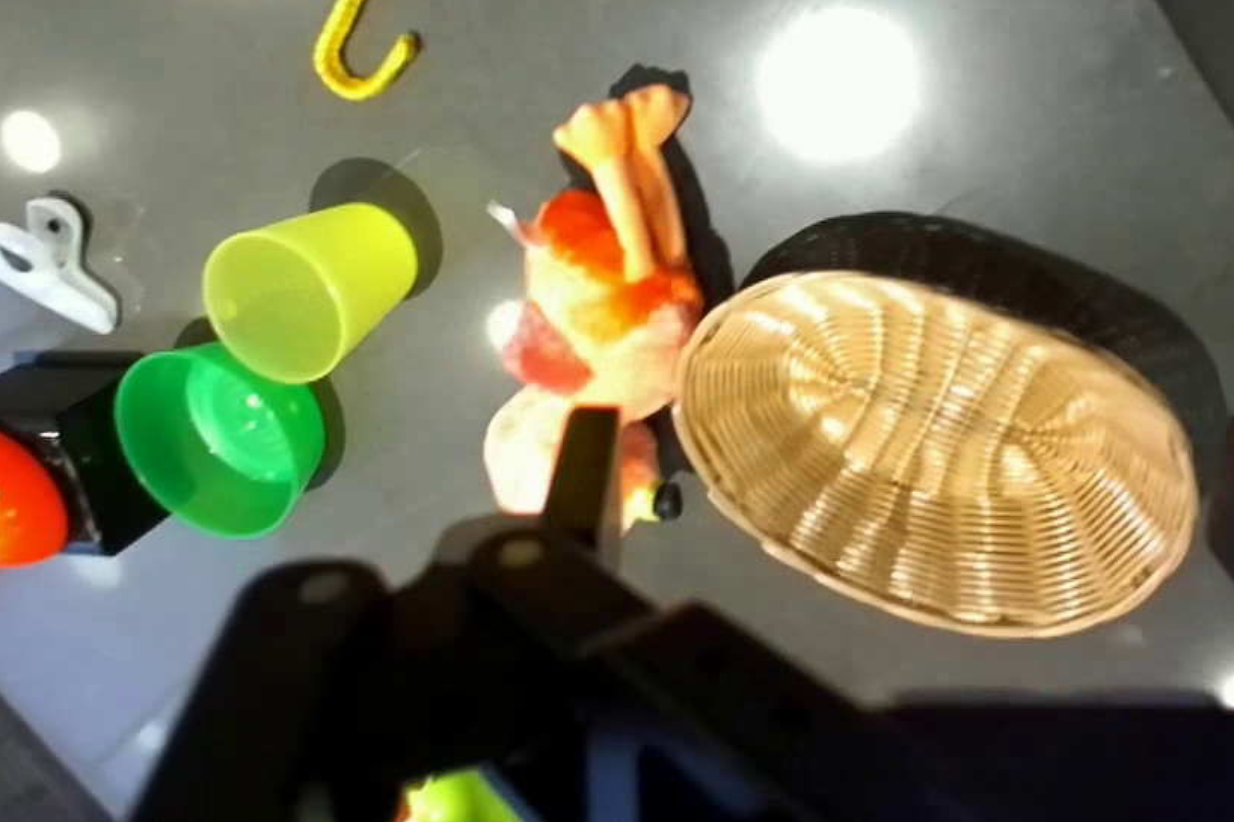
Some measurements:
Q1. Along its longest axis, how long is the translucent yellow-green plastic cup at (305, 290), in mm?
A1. I make the translucent yellow-green plastic cup at (305, 290) about 99mm.

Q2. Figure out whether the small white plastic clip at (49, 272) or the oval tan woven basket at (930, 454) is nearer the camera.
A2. The oval tan woven basket is in front.

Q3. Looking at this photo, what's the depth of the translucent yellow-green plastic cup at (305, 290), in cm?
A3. The translucent yellow-green plastic cup at (305, 290) sits about 54.7cm away.

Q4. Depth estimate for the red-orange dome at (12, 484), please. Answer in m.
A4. 0.603m.

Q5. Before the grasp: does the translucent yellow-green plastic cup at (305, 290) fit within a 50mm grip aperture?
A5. No

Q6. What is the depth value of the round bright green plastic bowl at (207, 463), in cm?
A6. 65.9cm or so.

